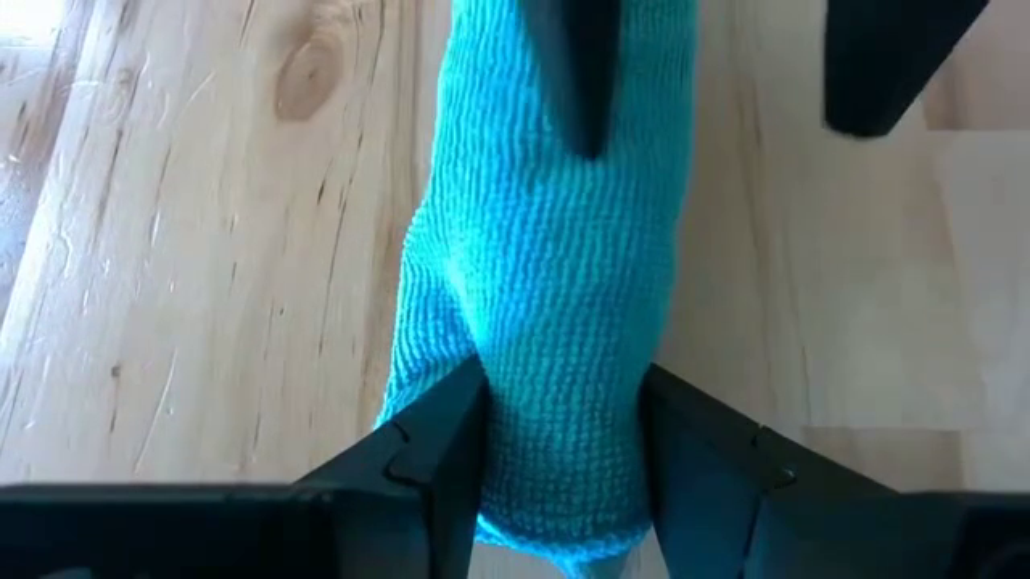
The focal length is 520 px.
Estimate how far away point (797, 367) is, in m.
0.11
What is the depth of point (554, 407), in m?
0.09
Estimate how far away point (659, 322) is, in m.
0.09
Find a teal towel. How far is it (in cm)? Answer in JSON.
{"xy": [538, 259], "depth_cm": 8.8}
